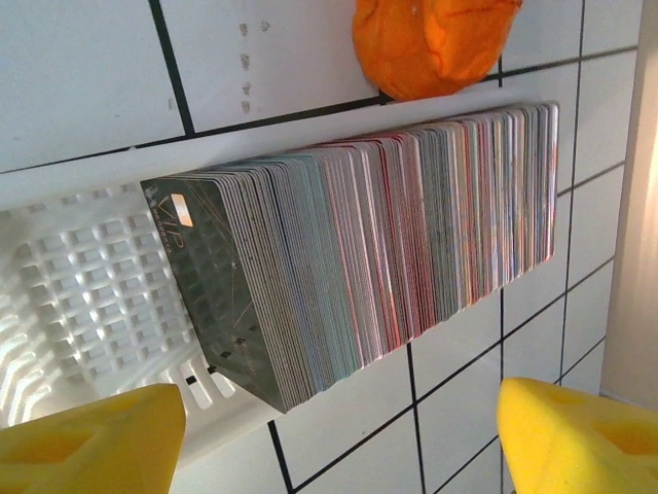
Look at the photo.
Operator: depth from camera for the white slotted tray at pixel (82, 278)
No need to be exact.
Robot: Roughly 146 millimetres from the viewpoint.
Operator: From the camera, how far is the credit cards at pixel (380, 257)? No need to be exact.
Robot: The camera is 149 millimetres from the credit cards at pixel (380, 257).
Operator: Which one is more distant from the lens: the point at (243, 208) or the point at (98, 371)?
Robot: The more distant is the point at (98, 371).
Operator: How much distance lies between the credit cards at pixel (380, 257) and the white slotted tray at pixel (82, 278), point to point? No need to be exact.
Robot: Somewhere around 108 millimetres.
